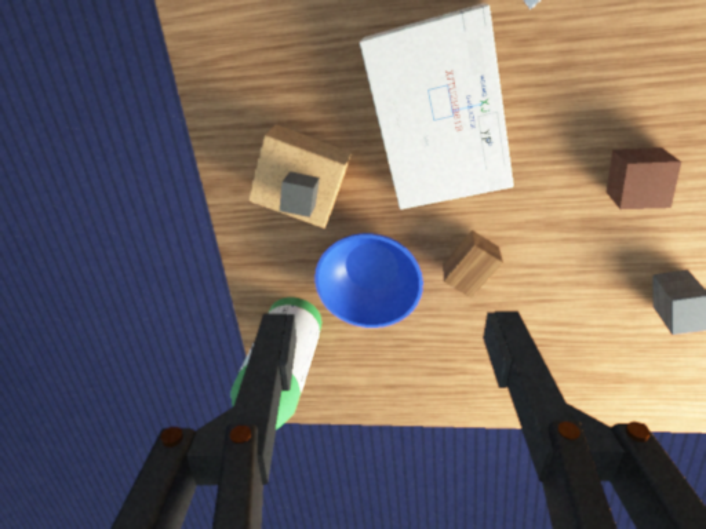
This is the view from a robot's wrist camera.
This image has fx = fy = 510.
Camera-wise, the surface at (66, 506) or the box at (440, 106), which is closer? the box at (440, 106)
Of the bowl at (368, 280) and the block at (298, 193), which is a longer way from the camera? the bowl
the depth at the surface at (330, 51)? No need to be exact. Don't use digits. thirty-eight centimetres
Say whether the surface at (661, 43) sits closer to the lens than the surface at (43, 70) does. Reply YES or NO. YES
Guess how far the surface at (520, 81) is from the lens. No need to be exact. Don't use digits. thirty-eight centimetres
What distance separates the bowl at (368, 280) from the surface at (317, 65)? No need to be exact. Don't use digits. nineteen centimetres
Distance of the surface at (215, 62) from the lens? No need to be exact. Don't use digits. forty centimetres
